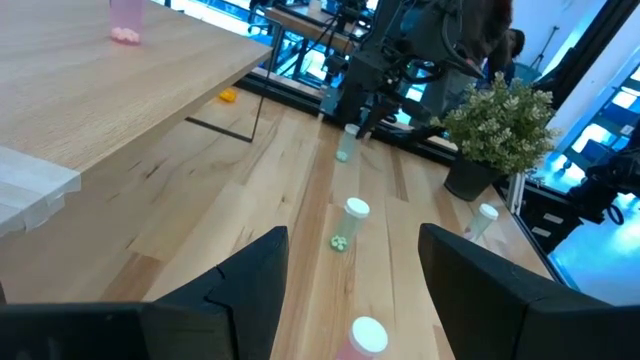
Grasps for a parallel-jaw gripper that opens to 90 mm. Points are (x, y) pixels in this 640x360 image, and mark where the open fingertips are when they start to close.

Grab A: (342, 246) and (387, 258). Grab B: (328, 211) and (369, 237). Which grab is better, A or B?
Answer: B

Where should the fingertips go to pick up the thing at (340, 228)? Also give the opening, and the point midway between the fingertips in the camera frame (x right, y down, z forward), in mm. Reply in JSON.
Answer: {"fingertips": [[330, 214], [366, 237]], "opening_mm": 48, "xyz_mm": [28, 48, 369]}

